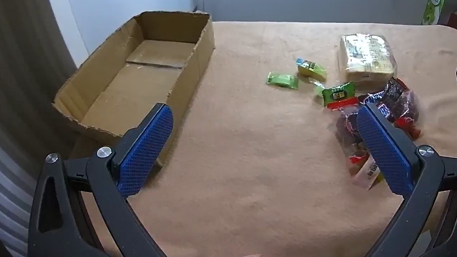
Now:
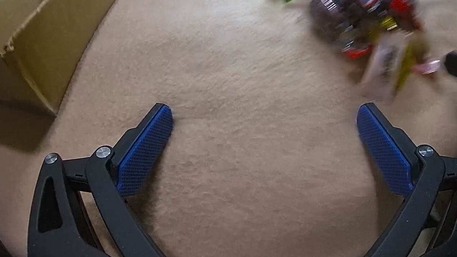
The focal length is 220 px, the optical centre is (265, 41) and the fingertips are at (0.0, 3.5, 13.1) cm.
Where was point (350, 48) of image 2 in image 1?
[354, 156]
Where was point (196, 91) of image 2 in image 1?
[262, 169]
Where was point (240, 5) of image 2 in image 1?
[293, 107]
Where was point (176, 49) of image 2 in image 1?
[247, 138]
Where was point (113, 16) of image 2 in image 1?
[200, 98]
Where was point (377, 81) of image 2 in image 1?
[364, 177]
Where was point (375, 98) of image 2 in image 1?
[360, 185]
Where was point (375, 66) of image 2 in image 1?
[365, 168]
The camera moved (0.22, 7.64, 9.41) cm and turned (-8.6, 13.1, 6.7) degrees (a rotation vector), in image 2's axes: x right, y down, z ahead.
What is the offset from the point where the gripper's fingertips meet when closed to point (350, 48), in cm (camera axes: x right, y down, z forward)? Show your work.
Same point in image 1: (354, 156)
Lens distortion: too large to triangulate
Depth ≈ 13.5 cm
Right of the camera ≈ 5.5 cm
Down from the camera ≈ 0.5 cm
From the fingertips = (right, down, depth) − fingertips = (5.5, 0.5, 13.5) − (0.0, 3.5, 13.1) = (5.5, -3.0, 0.4) cm
Would the fingertips close on that exact spot? no
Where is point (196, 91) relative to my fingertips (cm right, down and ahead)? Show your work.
Same point in image 1: (262, 169)
Lens distortion: too large to triangulate
Depth ≈ 12.3 cm
Right of the camera ≈ -4.0 cm
Down from the camera ≈ 3.0 cm
From the fingertips = (right, down, depth) − fingertips = (-4.0, 3.0, 12.3) − (0.0, 3.5, 13.1) = (-4.0, -0.5, -0.8) cm
Would the fingertips close on that exact spot? maybe
